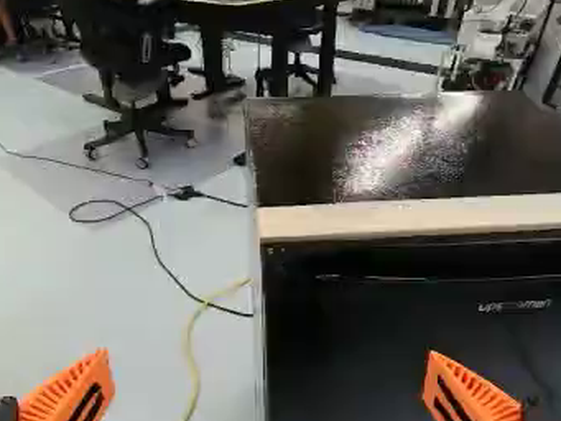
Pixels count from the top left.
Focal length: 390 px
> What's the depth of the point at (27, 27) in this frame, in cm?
I'd say 455.3 centimetres.
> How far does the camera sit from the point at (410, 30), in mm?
Roughly 5691 millimetres.
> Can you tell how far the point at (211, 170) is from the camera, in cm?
The point at (211, 170) sits about 222.9 centimetres away.
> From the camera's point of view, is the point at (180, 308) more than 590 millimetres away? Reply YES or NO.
YES
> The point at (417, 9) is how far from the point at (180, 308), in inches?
Around 224.3 inches.
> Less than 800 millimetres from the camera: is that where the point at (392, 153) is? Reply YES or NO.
YES
